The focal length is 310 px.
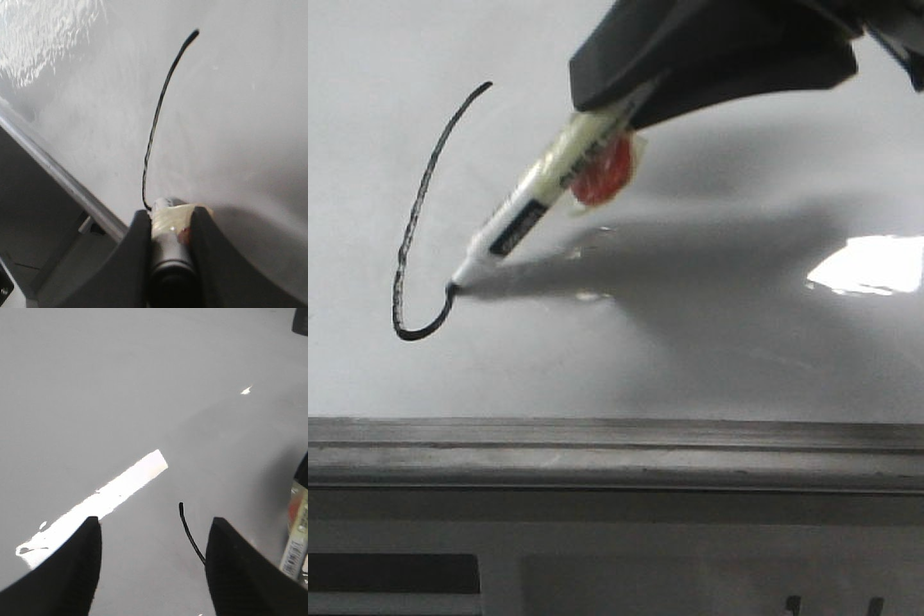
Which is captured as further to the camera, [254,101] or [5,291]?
[5,291]

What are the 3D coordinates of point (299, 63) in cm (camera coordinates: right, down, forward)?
(6.4, -4.0, 13.6)

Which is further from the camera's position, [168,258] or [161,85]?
[161,85]

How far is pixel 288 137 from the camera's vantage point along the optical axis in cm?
14.1

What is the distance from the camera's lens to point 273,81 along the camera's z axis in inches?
5.65

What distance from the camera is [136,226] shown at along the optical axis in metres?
0.10

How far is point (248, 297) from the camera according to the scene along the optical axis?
62 mm

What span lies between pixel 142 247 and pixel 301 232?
108 millimetres

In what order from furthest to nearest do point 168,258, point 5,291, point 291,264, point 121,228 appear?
point 5,291
point 121,228
point 291,264
point 168,258

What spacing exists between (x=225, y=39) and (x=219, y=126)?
44 mm

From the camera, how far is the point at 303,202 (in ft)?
0.46

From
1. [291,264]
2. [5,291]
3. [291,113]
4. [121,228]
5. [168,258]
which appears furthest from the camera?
[5,291]

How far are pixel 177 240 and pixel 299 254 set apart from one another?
9.7cm

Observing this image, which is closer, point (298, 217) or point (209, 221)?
point (209, 221)

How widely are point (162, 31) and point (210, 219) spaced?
115 mm

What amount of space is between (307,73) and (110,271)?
11.5cm

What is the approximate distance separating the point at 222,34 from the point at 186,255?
4.39 inches

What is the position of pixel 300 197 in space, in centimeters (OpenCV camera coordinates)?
(6.7, 2.0, 14.2)

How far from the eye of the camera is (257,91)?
0.488 ft

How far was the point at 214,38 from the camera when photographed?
158 millimetres

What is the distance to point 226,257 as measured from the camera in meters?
0.08

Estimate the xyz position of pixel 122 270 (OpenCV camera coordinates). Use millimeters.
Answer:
(-7, 27, 75)

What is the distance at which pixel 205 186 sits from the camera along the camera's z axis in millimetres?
176
